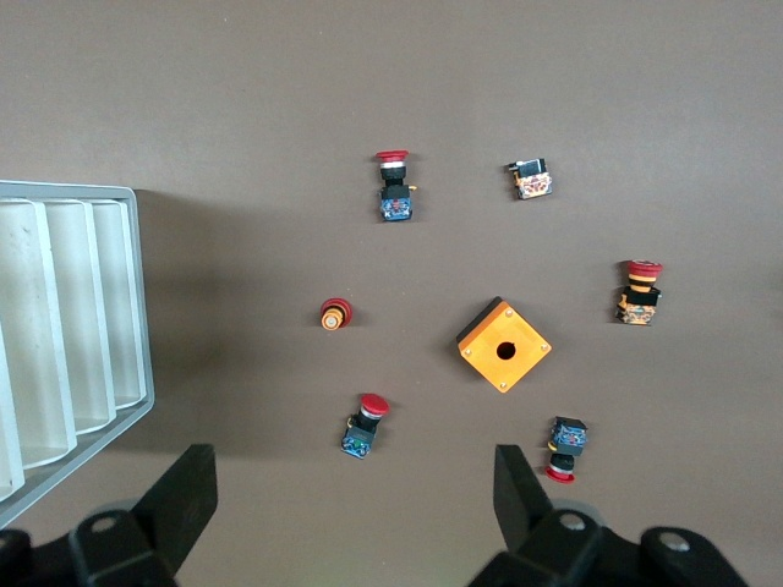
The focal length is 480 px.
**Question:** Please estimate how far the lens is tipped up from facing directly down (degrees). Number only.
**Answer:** 11

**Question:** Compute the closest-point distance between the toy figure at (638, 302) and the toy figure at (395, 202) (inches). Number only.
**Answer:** 10

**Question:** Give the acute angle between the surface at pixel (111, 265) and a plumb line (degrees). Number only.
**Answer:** 11

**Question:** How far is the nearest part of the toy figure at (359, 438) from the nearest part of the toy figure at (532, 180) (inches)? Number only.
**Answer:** 12

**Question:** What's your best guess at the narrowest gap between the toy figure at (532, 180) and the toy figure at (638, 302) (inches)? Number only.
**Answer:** 5

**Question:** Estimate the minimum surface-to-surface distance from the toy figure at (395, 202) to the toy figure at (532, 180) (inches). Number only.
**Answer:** 4

